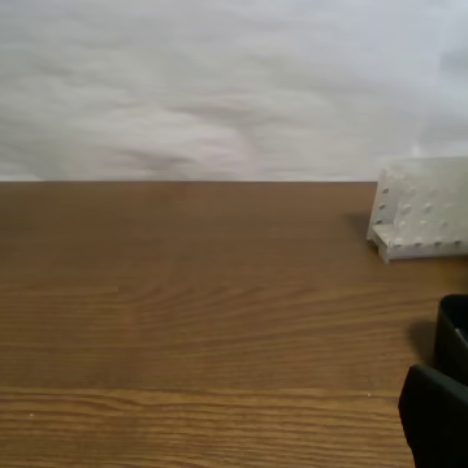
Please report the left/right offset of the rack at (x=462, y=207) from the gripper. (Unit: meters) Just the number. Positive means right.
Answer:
+0.252
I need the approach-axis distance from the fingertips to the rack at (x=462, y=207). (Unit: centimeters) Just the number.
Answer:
33.8
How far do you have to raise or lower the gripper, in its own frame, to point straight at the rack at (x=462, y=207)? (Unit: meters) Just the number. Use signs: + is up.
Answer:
-0.090
